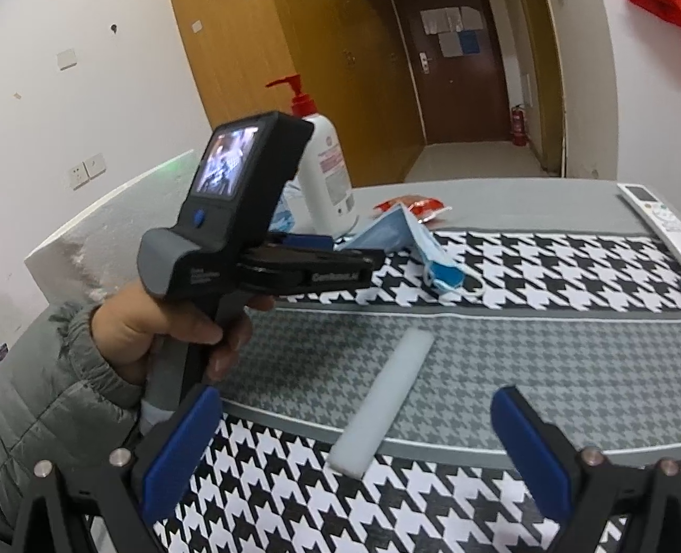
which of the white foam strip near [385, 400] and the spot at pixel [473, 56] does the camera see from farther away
spot at pixel [473, 56]
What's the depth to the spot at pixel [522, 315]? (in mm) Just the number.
209
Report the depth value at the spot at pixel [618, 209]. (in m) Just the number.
0.282
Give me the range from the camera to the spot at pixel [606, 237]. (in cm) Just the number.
24.9
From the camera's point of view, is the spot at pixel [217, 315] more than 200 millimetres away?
nope
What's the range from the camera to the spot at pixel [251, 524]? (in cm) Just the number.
13.7
